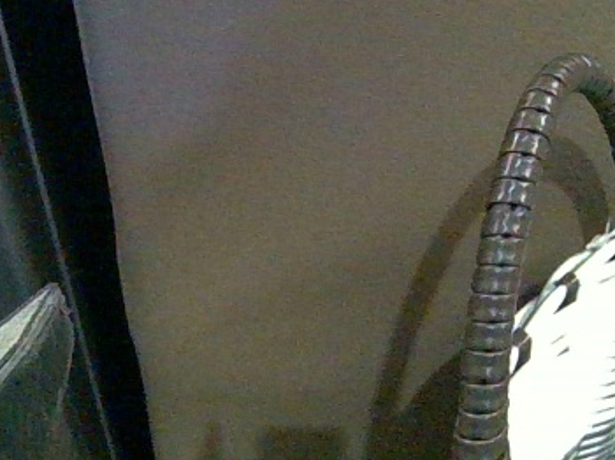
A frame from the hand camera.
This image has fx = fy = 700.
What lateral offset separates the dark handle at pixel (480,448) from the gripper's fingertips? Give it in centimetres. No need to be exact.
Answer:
Right: 4 cm.
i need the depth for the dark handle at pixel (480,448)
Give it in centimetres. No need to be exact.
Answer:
~17 cm.
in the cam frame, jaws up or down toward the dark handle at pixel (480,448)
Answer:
Down.
